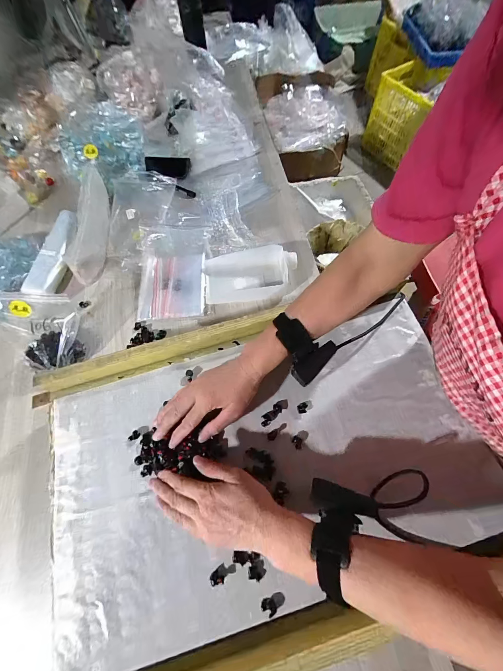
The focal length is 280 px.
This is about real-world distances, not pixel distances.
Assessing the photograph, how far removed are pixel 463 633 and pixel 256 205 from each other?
746 millimetres

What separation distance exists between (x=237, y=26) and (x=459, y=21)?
125.8 cm

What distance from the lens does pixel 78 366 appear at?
414 mm

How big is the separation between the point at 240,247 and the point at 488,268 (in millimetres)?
519

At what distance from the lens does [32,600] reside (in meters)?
0.428

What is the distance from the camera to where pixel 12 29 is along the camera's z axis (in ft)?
2.647

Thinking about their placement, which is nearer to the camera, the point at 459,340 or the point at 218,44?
the point at 459,340

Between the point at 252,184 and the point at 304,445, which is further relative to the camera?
the point at 252,184

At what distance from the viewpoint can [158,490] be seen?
361 millimetres

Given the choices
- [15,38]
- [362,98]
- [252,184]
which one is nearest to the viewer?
[252,184]

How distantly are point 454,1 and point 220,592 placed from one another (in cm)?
249.6

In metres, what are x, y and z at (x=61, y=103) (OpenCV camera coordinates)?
(-0.526, -0.643, 0.779)

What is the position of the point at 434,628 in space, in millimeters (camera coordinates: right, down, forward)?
(137, 219, 210)

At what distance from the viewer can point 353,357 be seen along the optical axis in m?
0.448

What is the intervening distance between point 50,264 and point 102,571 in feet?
1.882

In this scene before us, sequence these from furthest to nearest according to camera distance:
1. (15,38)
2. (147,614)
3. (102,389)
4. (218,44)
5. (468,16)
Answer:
(468,16) > (218,44) > (15,38) > (102,389) > (147,614)

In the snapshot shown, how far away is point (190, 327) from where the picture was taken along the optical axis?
1.917 ft

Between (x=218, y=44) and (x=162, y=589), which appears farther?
(x=218, y=44)

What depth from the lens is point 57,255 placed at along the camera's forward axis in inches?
24.25

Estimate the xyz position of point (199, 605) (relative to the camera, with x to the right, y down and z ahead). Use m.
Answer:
(-0.062, 0.322, 0.336)

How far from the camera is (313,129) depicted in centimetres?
152.3

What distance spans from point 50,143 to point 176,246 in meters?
0.518

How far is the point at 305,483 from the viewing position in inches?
14.83
